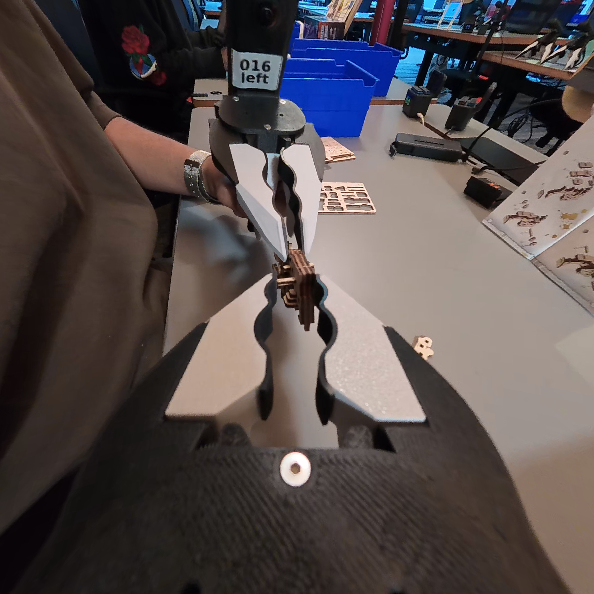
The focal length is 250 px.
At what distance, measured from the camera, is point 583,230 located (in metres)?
0.279

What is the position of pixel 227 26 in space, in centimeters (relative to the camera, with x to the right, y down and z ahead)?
(-4.8, -18.7, 17.2)

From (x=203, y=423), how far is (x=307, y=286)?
3.86 inches

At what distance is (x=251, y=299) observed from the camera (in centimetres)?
10.8

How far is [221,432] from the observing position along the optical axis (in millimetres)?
64

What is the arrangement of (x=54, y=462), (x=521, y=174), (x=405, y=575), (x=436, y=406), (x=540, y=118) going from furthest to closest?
(x=540, y=118), (x=521, y=174), (x=54, y=462), (x=436, y=406), (x=405, y=575)

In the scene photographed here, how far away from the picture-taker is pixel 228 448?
0.054 m

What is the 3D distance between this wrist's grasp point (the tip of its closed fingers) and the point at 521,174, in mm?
583

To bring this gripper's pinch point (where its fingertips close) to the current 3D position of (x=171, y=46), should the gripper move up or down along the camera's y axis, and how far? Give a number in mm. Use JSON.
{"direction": "up", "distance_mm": 797}

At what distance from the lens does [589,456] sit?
0.181 meters

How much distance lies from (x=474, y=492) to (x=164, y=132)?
123.0cm

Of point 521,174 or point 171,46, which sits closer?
point 521,174

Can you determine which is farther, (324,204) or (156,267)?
(324,204)

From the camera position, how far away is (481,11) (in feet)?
6.338

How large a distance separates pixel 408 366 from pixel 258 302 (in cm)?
6.2

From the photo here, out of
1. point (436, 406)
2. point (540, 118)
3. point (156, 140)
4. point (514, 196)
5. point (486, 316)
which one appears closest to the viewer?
point (436, 406)

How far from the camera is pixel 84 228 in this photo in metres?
0.202

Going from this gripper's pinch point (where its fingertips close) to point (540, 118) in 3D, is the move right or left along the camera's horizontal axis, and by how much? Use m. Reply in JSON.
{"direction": "right", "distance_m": 1.652}

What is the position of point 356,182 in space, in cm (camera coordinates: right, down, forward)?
(10.5, -20.1, 43.5)

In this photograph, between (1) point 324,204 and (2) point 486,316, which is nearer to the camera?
(2) point 486,316

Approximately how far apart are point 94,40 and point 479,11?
2793mm

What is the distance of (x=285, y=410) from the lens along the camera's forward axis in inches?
7.62

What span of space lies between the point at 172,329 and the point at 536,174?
0.469 metres

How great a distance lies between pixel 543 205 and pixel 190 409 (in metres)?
0.439

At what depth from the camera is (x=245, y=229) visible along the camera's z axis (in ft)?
1.108

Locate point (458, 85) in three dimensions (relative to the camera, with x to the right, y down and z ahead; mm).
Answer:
(1410, -1848, 2178)

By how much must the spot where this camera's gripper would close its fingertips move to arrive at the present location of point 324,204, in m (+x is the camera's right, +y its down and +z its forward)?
(0.041, -0.127, 0.228)
